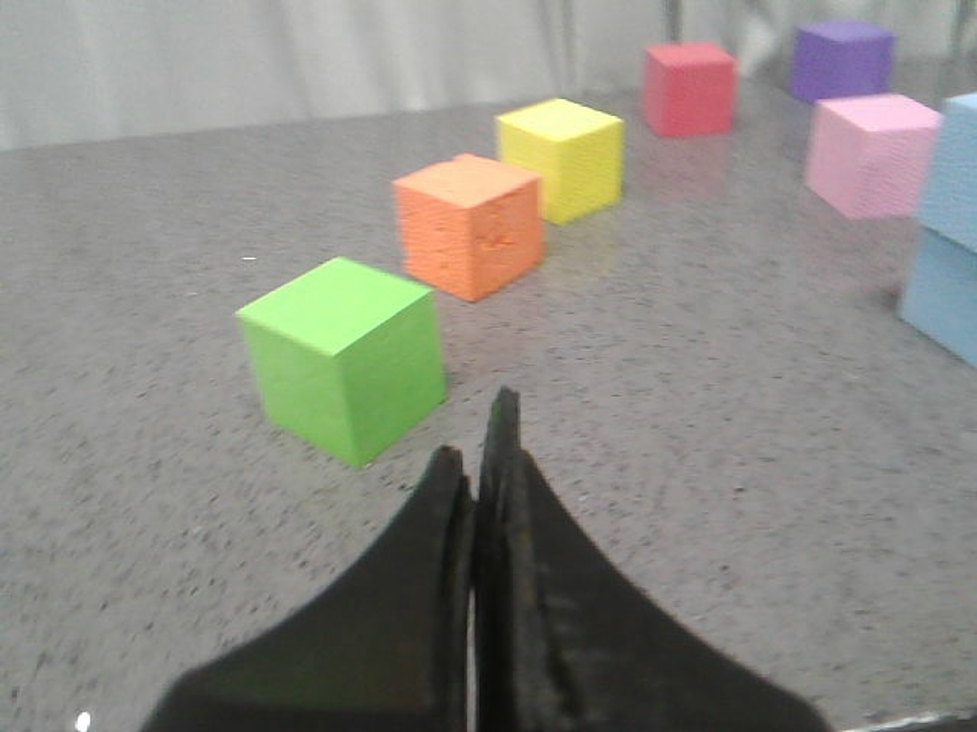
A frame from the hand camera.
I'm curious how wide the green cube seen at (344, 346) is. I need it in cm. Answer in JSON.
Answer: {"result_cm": 8.3}
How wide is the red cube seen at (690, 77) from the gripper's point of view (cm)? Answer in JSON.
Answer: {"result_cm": 7.5}
